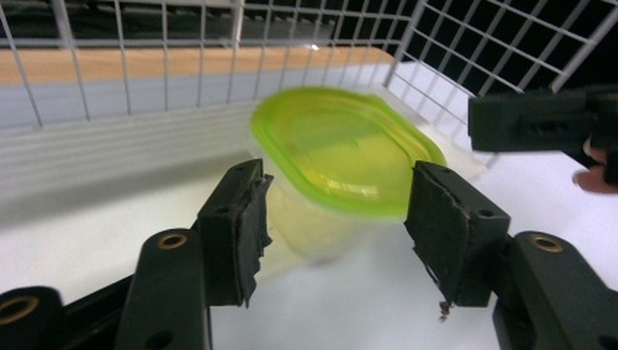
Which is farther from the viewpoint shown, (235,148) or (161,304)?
(235,148)

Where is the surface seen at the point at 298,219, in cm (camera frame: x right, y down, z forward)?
(-0.6, 2.9, 20.1)

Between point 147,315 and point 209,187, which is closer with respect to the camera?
point 147,315

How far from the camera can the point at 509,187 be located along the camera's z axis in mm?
318

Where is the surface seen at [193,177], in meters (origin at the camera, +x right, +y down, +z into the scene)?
(-0.073, 0.002, 0.202)

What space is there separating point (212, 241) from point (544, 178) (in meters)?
0.401

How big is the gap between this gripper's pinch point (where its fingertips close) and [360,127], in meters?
0.086

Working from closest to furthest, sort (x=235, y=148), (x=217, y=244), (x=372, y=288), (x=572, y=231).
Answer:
1. (x=217, y=244)
2. (x=372, y=288)
3. (x=235, y=148)
4. (x=572, y=231)

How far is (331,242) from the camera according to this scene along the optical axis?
0.196m

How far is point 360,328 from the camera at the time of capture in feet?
0.572

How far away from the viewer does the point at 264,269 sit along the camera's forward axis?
170mm

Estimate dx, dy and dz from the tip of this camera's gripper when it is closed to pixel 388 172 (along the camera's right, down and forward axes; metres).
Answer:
(0.032, -0.007, 0.054)

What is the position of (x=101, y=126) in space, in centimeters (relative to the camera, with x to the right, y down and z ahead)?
(-13.9, -3.3, 21.2)

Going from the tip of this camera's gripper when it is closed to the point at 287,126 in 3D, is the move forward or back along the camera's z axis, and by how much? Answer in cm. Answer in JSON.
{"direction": "forward", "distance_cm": 5.6}

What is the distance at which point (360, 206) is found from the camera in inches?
5.00

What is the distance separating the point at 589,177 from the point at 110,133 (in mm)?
282

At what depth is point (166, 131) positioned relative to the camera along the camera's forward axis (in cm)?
22.5

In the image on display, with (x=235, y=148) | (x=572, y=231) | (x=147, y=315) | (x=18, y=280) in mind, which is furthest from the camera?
(x=572, y=231)

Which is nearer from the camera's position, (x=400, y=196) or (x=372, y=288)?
(x=400, y=196)

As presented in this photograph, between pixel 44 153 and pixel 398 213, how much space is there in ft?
0.660

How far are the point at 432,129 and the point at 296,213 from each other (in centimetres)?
20.4

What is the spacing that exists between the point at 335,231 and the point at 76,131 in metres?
0.179

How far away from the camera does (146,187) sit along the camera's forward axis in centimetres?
18.6

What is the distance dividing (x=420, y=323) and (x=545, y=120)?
0.128 metres

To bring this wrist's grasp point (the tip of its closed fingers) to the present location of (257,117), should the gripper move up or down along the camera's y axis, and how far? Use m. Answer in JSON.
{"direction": "up", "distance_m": 0.035}

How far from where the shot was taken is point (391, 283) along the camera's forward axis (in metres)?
0.201

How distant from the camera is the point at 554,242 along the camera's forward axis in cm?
6.3
